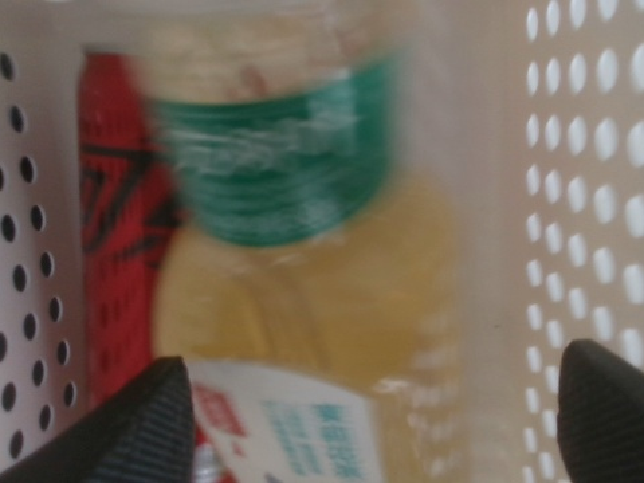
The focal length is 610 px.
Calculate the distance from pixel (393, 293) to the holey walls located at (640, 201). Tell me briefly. Just about 7.7 cm.
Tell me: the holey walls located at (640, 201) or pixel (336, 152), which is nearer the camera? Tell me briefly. The holey walls located at (640, 201), it seems.
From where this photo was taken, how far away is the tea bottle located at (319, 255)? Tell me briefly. 18.9 cm, roughly.
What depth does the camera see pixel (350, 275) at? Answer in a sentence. It's 18.9 cm away.
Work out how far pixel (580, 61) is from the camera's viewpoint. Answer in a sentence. I'd estimate 17.0 cm.
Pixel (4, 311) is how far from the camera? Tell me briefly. Somewhere near 17.0 cm.
